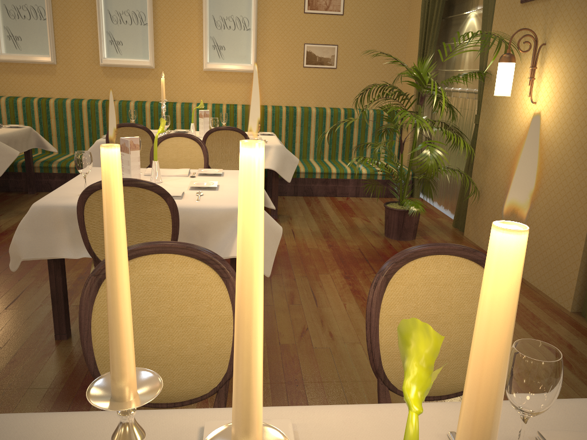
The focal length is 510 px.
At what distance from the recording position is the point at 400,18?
21.4 feet

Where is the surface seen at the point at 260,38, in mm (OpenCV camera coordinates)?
(-416, -2291, 6419)

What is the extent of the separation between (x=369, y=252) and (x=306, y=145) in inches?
108

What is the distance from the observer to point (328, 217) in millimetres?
5300

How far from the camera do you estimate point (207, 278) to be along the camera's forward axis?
1369 mm

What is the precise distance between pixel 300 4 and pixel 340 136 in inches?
67.6

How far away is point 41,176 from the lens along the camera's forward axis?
19.1ft

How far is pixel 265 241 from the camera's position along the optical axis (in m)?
2.62

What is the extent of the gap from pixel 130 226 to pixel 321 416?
1.53 m

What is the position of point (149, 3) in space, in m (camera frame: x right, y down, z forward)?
(-1.73, -2.61, 6.10)

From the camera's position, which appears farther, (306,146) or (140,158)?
(306,146)

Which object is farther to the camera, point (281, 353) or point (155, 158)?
point (155, 158)

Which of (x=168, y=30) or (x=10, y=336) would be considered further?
(x=168, y=30)

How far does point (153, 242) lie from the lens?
4.49ft

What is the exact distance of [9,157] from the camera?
4.79 m

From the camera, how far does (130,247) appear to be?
136cm

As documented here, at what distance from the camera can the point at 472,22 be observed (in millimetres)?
5253

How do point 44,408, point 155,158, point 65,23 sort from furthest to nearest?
point 65,23 > point 155,158 > point 44,408

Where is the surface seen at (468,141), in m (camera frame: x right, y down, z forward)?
(1.79, -0.80, 5.20)

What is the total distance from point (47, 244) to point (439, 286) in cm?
192

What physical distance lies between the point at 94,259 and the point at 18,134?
12.0ft

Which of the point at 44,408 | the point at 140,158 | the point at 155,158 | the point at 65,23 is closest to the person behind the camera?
the point at 44,408

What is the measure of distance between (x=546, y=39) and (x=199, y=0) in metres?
4.20
